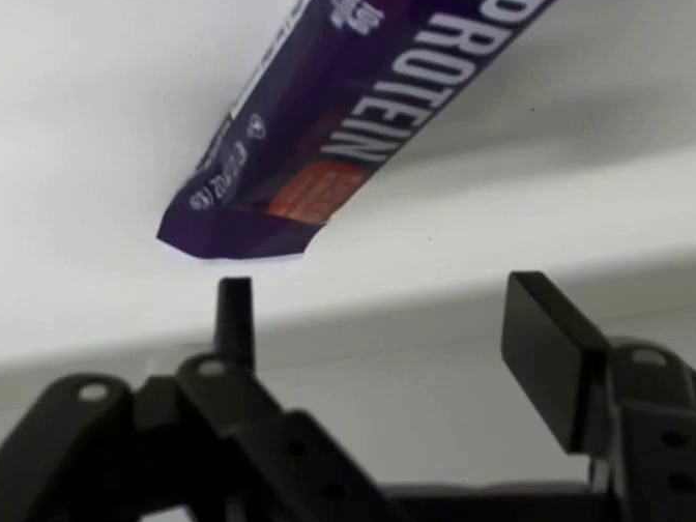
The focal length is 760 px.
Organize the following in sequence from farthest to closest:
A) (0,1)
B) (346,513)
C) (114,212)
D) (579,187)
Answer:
(579,187)
(114,212)
(0,1)
(346,513)

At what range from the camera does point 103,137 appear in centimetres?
17.9

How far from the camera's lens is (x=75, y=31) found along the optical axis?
0.144 meters

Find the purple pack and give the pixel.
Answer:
(377,78)

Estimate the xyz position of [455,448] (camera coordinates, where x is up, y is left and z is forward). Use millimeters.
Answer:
(-89, -49, 371)

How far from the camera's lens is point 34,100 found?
0.162 metres

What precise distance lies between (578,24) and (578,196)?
0.088 metres

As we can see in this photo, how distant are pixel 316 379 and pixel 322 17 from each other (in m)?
0.267

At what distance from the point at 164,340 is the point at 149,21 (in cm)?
20.1

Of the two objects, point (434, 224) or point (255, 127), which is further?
point (434, 224)

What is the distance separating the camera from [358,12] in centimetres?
13.1

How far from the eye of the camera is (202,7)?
14.4 cm

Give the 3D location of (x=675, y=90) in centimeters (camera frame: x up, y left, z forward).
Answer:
(4.3, -8.2, 20.3)

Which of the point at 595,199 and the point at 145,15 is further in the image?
the point at 595,199

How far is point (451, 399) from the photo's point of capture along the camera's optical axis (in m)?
0.374

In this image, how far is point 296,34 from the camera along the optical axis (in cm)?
14.5

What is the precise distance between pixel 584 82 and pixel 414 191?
2.36 inches

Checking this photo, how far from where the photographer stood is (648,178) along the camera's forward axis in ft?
0.813
